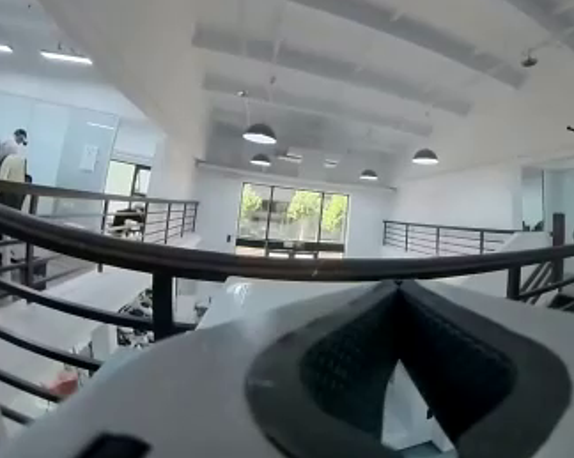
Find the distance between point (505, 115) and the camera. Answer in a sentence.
The distance from the camera to point (505, 115) is 345.3 cm.

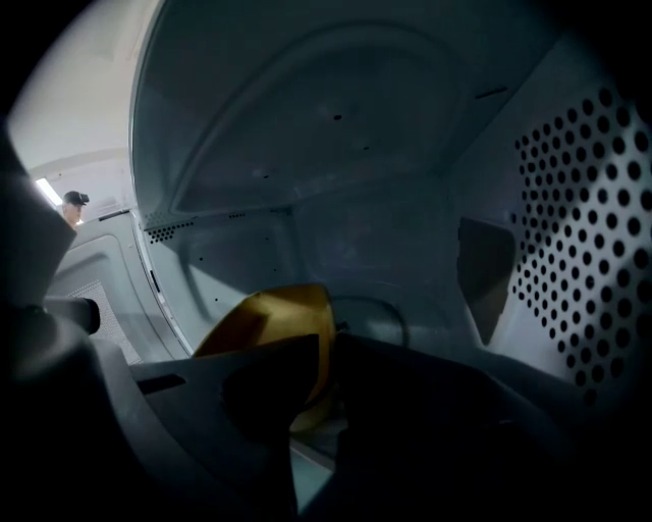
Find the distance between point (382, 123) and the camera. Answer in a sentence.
The distance from the camera to point (382, 123) is 9.7 cm.

